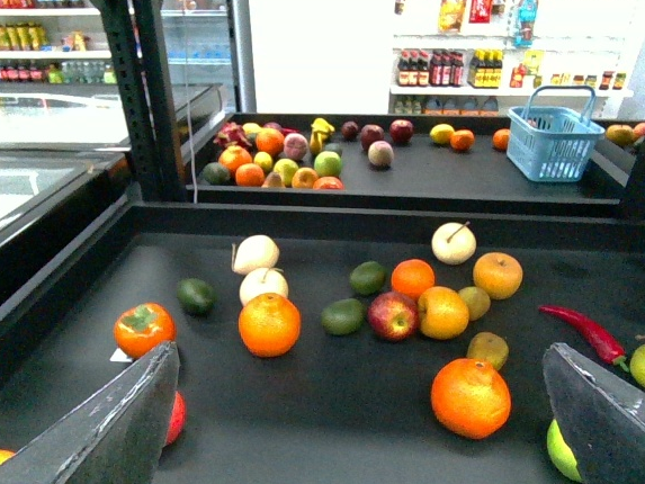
**Question:** Going by depth from the camera, is the surface at (x=222, y=134) the nearer one relative to the surface at (x=612, y=182)?
**Answer:** No

**Question:** Find an orange. Give the pixel, then the depth in mm.
**Answer:** (x=472, y=397), 543 millimetres

